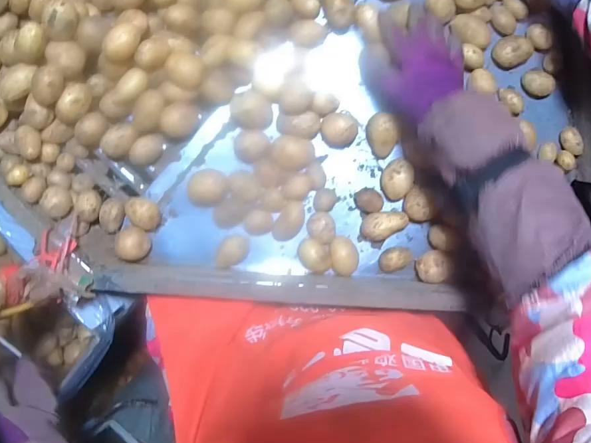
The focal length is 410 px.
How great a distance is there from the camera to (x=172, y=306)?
535mm

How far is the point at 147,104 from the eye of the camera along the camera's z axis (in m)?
0.468

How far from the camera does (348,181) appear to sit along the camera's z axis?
521 mm

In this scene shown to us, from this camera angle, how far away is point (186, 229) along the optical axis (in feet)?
1.734

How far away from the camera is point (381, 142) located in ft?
1.711

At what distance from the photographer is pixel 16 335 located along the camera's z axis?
0.588m

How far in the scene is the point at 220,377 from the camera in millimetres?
454

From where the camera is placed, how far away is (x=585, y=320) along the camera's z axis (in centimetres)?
24.7

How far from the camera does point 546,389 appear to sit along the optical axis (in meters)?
0.231
